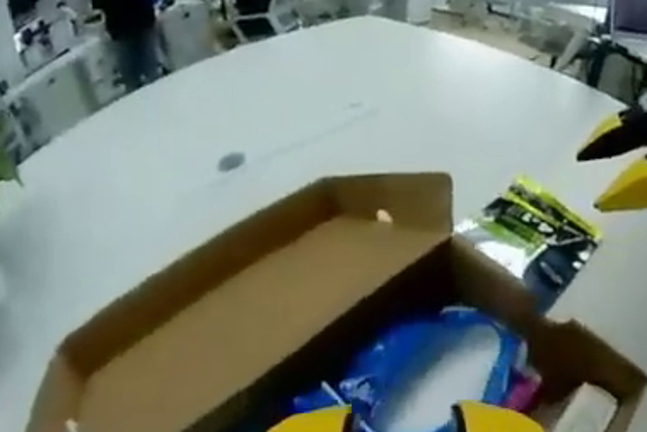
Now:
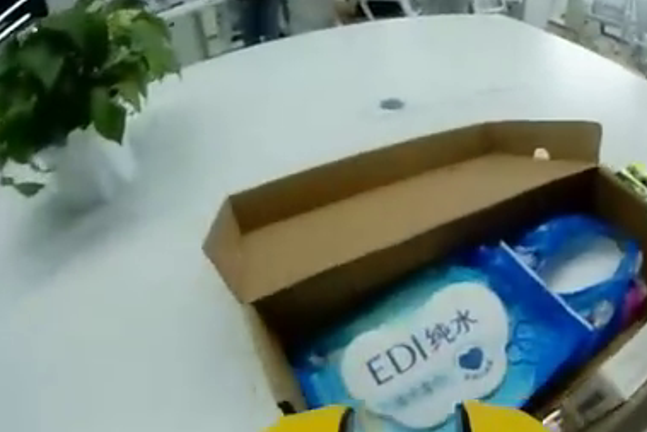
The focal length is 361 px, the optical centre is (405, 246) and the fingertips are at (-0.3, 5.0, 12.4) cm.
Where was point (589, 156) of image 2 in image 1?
[441, 220]
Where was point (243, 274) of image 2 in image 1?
out of view
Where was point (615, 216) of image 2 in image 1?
[484, 299]
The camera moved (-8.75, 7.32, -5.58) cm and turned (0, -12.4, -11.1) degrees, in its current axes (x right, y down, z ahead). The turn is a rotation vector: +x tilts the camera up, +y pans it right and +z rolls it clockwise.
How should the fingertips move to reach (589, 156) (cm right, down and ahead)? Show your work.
Same point in image 1: (441, 220)
Lens distortion: too large to triangulate
Depth by eye ≈ 28.5 cm
Right of the camera ≈ 16.4 cm
Down from the camera ≈ -8.0 cm
From the fingertips = (right, down, depth) - fingertips = (16.4, -8.0, 28.5) - (-0.3, 5.0, 12.4) = (16.7, -13.0, 16.1) cm
Between the fingers? no
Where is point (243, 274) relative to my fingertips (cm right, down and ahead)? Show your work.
Same point in image 1: out of view, so can't triangulate
Depth by eye ≈ 22.0 cm
Right of the camera ≈ -10.7 cm
Down from the camera ≈ 1.8 cm
From the fingertips = (right, down, depth) - fingertips = (-10.7, 1.8, 22.0) - (-0.3, 5.0, 12.4) = (-10.4, -3.2, 9.6) cm
Between the fingers? no
